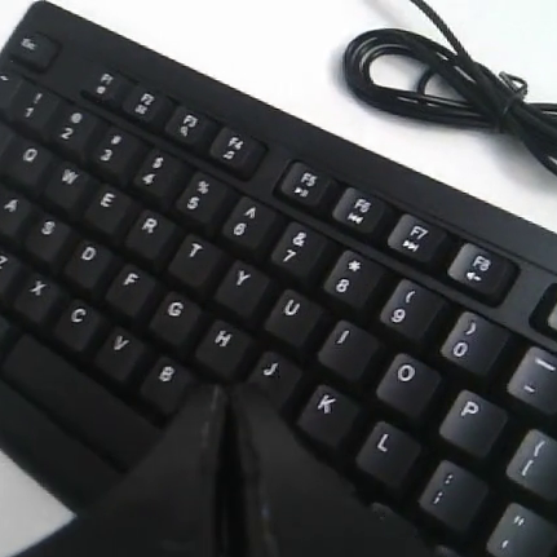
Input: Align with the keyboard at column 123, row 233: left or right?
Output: Left.
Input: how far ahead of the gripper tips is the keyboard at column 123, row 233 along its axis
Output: Approximately 11.0cm.
